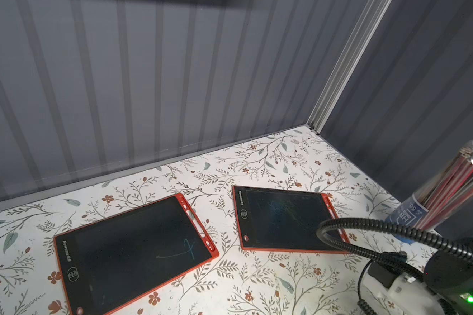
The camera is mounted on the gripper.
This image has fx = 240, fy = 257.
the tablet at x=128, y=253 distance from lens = 38 cm.
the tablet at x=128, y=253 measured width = 14 cm.
